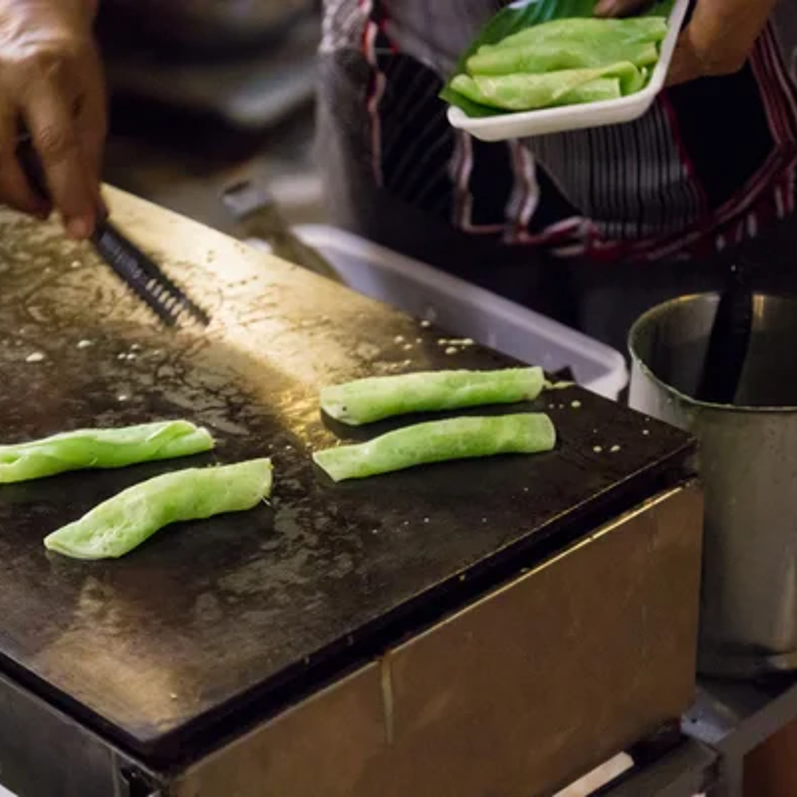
Input: Tell which is farther away: the stainless steel cup or the white plastic tray at (467, 309).
Output: white plastic tray
